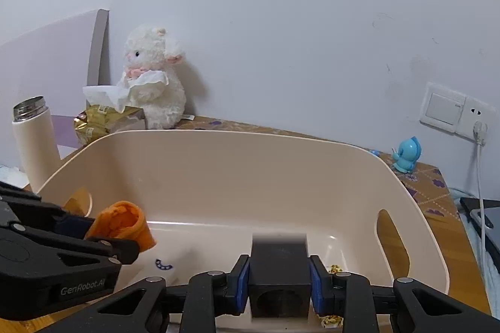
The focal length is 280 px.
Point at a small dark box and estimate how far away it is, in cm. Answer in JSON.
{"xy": [279, 266], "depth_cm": 12.7}
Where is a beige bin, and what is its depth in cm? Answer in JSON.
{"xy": [208, 190], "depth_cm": 30.4}
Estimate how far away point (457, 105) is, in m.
0.471
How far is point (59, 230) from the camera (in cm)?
14.3
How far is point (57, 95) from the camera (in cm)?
57.9
